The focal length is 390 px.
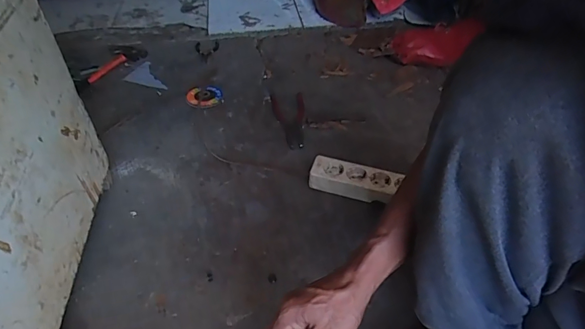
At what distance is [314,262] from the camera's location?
0.64 meters

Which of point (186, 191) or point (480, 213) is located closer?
point (480, 213)

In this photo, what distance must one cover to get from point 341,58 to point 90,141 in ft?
2.29

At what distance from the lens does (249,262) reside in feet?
2.11

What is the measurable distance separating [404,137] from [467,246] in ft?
1.88

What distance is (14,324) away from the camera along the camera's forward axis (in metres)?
0.43

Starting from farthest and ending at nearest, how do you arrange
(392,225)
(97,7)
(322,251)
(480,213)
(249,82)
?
(97,7) > (249,82) > (322,251) > (392,225) > (480,213)

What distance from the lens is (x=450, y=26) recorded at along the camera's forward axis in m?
1.14

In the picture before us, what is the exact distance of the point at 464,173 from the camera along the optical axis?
0.27m

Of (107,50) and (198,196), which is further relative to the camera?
(107,50)

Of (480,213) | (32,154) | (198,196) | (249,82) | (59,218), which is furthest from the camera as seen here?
(249,82)

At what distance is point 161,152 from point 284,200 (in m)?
0.29

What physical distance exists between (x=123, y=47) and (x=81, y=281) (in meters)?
0.73

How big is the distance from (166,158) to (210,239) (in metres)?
0.23

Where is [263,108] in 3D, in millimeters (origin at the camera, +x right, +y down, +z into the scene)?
(-70, -136, 951)

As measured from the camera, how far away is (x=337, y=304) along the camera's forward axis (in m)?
0.39

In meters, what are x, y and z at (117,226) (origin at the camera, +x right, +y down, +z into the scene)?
(-0.306, 0.108, 0.688)

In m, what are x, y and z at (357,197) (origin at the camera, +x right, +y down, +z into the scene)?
(0.119, 0.060, 0.722)

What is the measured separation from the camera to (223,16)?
1241 mm

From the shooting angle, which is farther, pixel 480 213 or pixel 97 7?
pixel 97 7

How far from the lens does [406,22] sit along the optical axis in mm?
1250

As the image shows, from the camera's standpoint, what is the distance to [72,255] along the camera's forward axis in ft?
1.86

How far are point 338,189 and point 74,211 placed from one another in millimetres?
433
